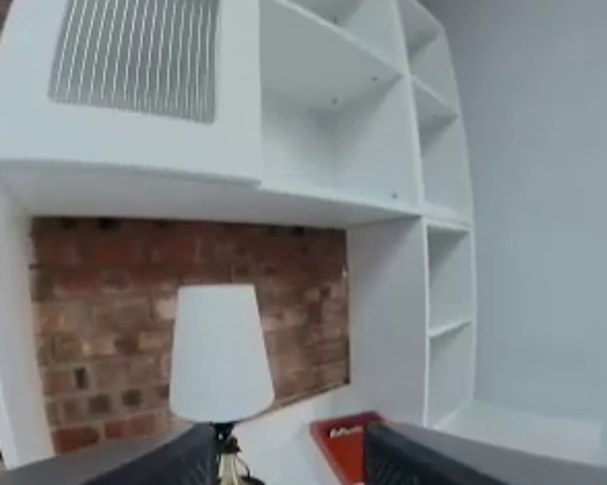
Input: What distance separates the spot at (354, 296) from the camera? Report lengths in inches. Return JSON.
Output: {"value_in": 31.2}
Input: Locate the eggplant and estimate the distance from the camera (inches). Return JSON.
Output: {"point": null, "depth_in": null}
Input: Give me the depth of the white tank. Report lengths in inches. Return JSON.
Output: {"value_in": null}
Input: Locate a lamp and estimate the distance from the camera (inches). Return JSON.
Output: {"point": [217, 366], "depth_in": 14.8}
